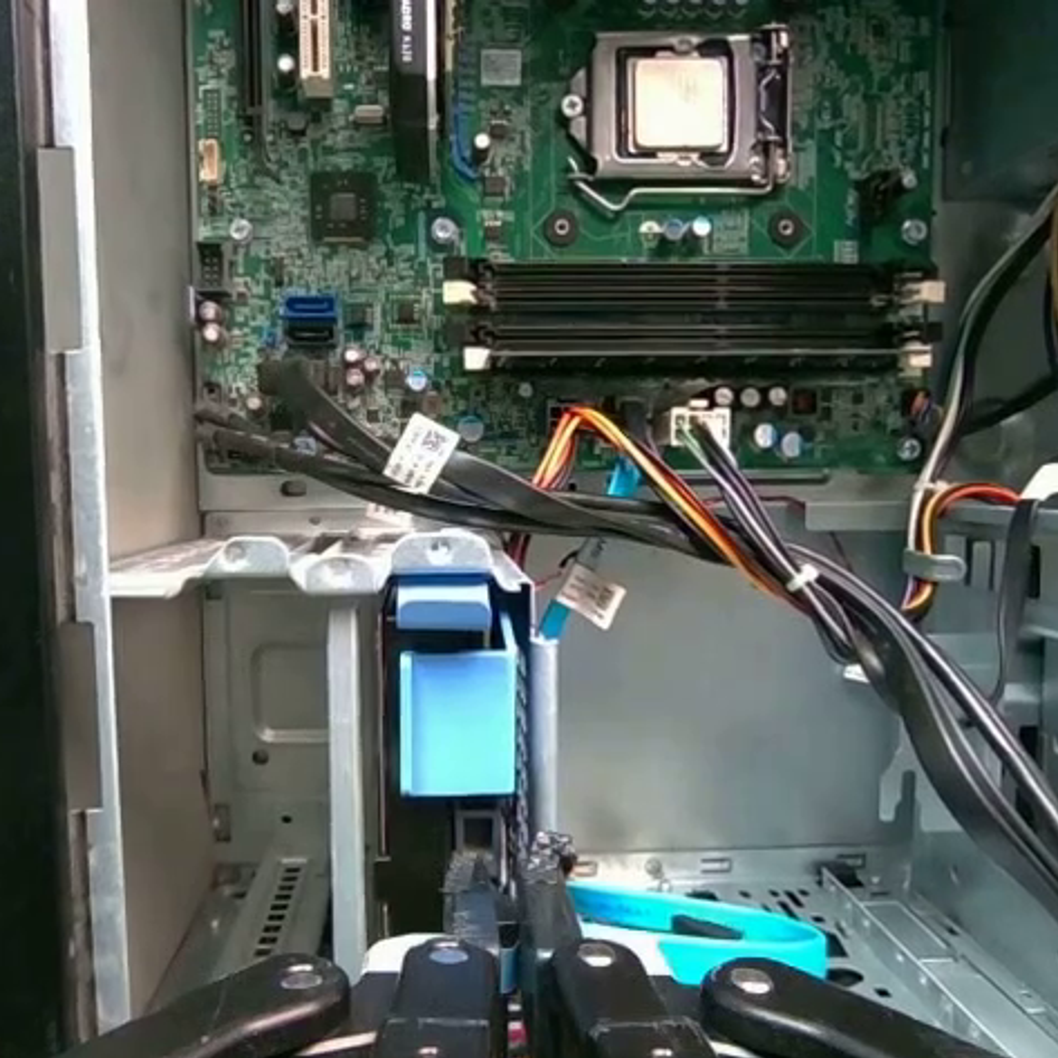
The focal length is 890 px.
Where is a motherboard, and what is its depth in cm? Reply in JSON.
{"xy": [506, 213], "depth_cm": 28.8}
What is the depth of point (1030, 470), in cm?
31.0
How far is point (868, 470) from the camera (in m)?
0.304
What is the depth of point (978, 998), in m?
0.250
